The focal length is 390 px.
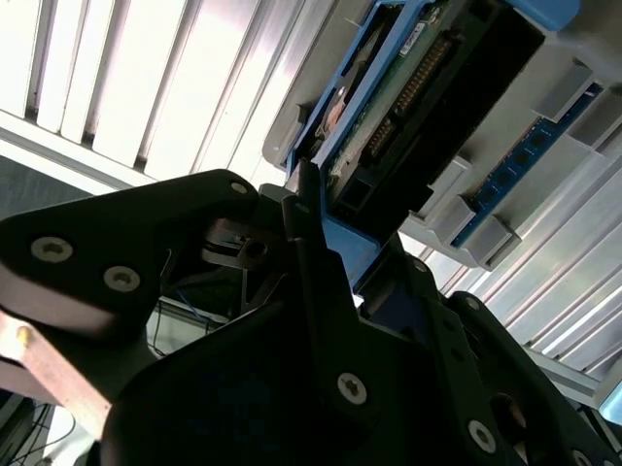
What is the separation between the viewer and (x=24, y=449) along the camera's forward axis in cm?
159.7

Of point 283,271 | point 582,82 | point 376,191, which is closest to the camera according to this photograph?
point 283,271

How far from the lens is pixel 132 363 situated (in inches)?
2.66

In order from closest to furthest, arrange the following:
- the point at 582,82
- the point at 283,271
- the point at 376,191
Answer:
1. the point at 283,271
2. the point at 376,191
3. the point at 582,82

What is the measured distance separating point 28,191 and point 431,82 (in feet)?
4.77

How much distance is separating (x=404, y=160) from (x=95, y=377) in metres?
0.10

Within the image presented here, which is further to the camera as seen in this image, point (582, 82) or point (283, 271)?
point (582, 82)

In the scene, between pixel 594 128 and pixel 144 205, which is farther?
pixel 594 128

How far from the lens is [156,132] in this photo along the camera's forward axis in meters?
0.28

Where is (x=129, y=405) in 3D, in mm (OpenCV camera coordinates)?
(-27, 26, 56)

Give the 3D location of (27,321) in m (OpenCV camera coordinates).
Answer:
(-0.048, 0.016, 0.065)

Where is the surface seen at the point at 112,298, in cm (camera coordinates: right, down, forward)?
(-3.4, 1.2, 6.6)

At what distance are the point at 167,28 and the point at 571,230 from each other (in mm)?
340

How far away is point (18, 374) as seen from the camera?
75 mm

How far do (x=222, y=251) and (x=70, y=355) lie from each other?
0.161 ft

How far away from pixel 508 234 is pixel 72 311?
288 mm

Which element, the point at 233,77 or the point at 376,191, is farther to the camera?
the point at 233,77

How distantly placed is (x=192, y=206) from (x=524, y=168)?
0.24 metres

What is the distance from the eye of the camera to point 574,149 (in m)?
0.27

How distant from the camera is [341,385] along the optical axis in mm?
67

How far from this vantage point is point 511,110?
260 millimetres

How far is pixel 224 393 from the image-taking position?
0.209 ft

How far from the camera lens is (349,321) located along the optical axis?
0.08m
